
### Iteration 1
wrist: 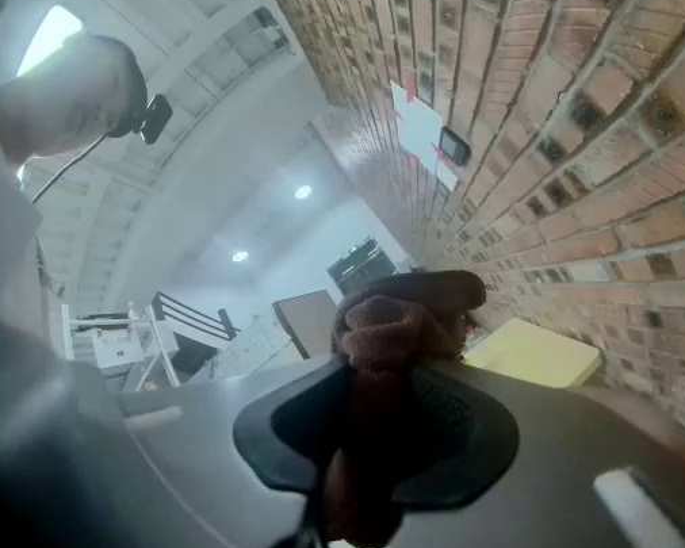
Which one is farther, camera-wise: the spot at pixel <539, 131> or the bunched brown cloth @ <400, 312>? The spot at pixel <539, 131>.

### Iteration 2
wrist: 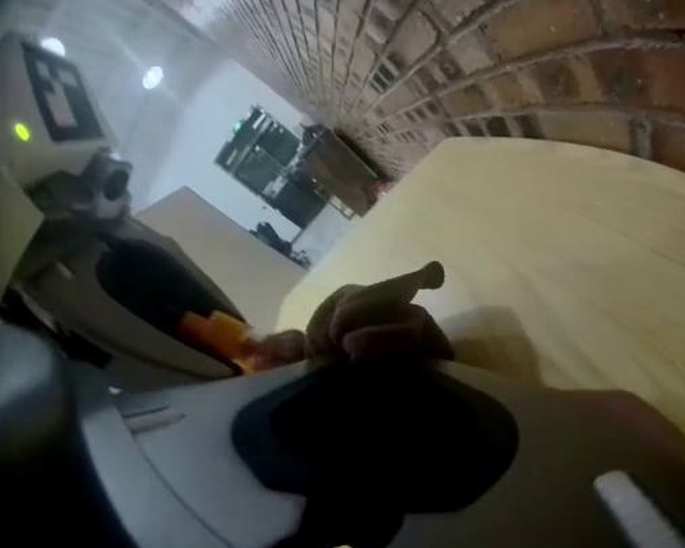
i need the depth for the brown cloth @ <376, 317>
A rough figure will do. 10 centimetres.
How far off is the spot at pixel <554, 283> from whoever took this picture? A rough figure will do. 10 centimetres.
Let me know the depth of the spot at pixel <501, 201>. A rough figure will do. 17 centimetres.
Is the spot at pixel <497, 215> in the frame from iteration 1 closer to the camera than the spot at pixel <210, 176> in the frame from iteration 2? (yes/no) Yes.
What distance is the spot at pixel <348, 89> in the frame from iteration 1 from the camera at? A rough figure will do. 73 centimetres.

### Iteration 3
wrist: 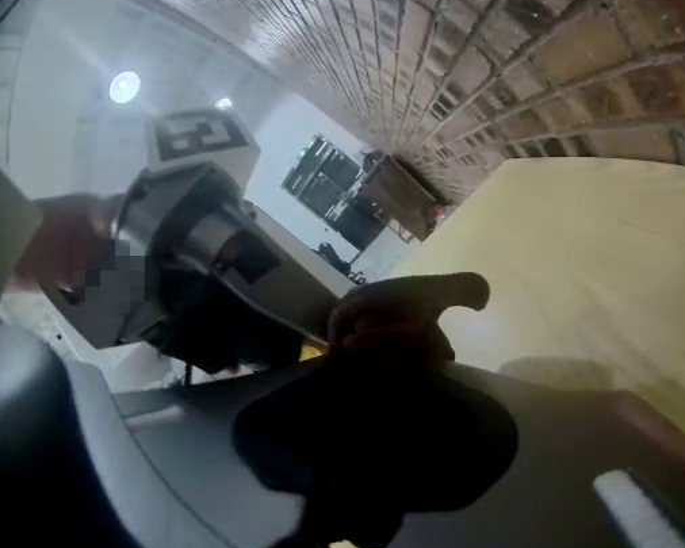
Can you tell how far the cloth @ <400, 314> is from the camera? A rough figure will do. 10 centimetres.
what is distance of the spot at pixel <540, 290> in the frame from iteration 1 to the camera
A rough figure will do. 46 centimetres.
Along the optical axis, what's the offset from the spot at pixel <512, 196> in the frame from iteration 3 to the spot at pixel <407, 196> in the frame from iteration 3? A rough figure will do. 144 centimetres.
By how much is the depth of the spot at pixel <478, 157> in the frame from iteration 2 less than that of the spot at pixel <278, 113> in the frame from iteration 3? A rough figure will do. 412 centimetres.
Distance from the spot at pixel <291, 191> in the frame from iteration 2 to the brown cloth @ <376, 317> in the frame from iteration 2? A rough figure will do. 544 centimetres.
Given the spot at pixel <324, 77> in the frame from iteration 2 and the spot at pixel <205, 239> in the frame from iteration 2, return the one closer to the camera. The spot at pixel <324, 77> in the frame from iteration 2.
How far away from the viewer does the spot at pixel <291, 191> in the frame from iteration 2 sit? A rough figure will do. 495 centimetres.
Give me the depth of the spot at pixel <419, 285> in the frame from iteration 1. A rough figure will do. 11 centimetres.
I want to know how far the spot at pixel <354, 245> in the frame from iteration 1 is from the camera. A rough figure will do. 602 centimetres.
